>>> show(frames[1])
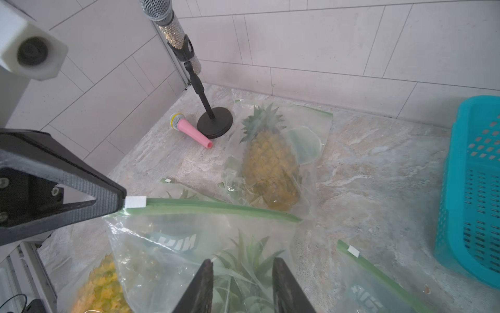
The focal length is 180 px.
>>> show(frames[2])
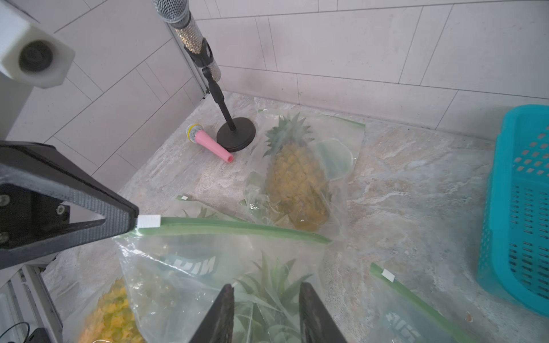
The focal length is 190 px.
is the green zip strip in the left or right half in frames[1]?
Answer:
right
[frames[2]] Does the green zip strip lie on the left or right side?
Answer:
right
